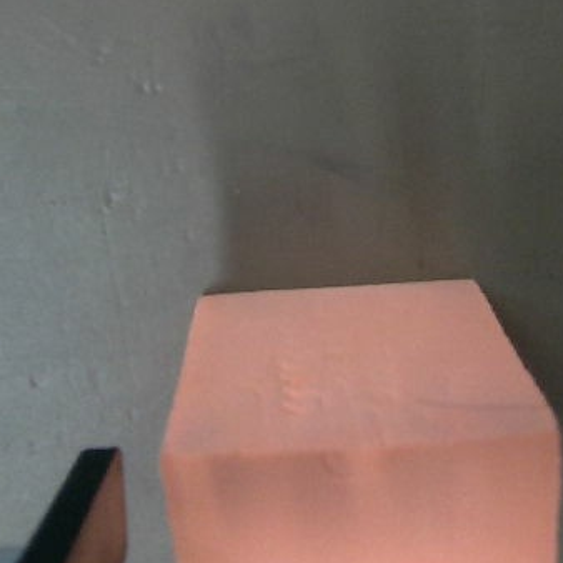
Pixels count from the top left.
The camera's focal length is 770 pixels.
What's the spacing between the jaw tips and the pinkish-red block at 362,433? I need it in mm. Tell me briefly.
47 mm from the fingertips.
